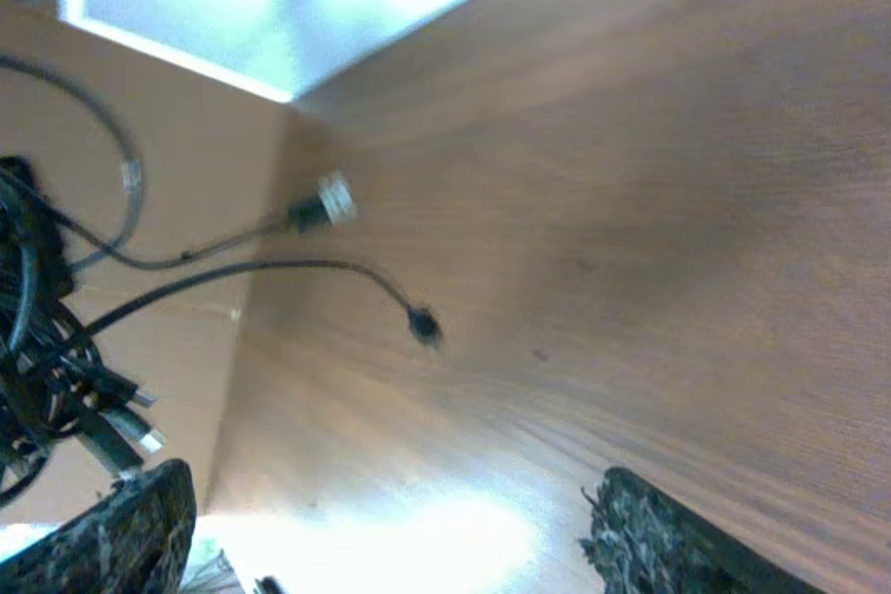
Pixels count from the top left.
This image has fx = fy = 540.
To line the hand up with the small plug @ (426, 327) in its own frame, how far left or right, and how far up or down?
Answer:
Shift 2.2 cm to the right and 18.1 cm down.
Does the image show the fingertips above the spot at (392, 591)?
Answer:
Yes.
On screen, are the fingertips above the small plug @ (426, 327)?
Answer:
No.
